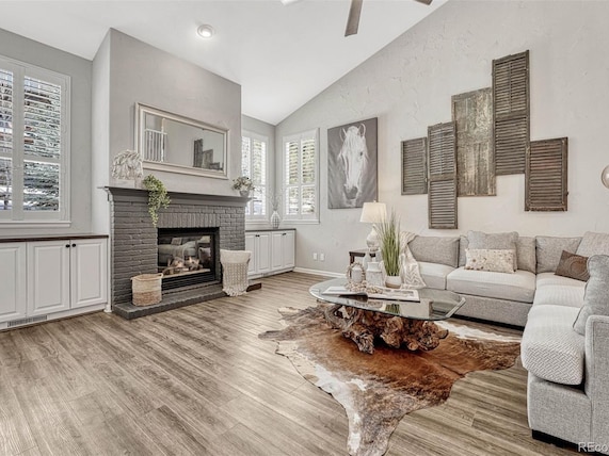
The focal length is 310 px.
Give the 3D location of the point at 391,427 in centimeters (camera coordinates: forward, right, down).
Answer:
(155, 45, 102)

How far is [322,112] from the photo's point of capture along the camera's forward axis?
5577mm

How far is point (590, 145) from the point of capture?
3353 millimetres

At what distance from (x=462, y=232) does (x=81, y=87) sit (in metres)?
5.34

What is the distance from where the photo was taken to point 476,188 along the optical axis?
4.03 m

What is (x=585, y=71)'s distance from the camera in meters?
3.36

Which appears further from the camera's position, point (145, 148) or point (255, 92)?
point (255, 92)

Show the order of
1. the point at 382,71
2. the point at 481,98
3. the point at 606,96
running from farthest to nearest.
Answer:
the point at 382,71, the point at 481,98, the point at 606,96

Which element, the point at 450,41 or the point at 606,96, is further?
the point at 450,41

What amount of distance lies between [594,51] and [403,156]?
2.28 meters

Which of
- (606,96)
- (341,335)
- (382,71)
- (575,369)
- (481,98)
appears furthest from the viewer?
(382,71)

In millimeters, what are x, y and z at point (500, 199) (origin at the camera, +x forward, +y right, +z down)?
(3874, 2502, -358)

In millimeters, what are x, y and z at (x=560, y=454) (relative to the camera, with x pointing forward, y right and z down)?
(1380, 1164, 1031)

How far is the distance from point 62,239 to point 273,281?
2.91 m

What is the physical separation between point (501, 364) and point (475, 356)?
0.60 feet

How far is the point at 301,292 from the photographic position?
441cm

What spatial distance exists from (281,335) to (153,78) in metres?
3.54

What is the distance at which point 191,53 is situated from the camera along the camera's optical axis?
4.13 meters

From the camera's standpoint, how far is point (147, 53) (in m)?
3.85

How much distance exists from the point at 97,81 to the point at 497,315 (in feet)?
17.5

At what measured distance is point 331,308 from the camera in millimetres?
2871

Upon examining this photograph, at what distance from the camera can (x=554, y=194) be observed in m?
3.52
